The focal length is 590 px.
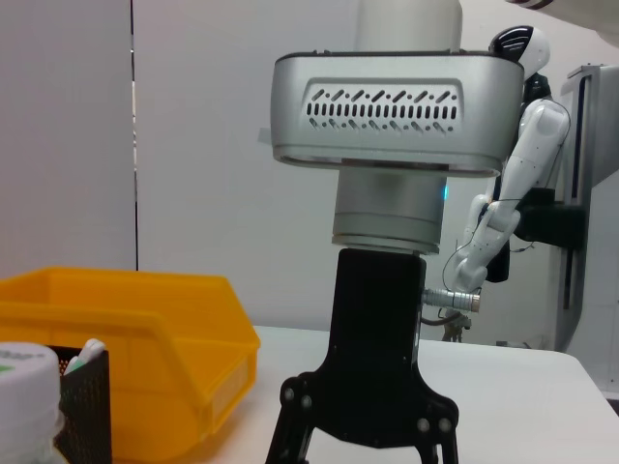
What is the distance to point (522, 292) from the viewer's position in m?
2.431

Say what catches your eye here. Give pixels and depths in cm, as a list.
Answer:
- pen holder [84, 411]: 34.3 cm

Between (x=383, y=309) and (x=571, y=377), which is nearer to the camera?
(x=383, y=309)

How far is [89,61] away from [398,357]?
629mm

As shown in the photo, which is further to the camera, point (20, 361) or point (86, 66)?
point (86, 66)

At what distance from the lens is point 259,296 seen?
33.41 inches

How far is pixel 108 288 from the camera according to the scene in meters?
0.568

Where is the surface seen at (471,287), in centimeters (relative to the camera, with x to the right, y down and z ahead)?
(55.3, 17.4, 194.6)

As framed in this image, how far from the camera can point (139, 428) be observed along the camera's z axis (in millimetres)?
440

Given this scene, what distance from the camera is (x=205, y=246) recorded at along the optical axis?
0.856 meters

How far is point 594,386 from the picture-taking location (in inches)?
24.56

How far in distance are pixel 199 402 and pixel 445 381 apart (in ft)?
1.009

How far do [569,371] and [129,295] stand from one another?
48.4 centimetres

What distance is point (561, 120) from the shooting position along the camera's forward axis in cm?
176.7

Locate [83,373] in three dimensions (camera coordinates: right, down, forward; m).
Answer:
(-0.125, 0.080, 0.340)

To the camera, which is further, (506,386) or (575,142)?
(575,142)

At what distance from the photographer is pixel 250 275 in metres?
0.847

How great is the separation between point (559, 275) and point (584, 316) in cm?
15.1
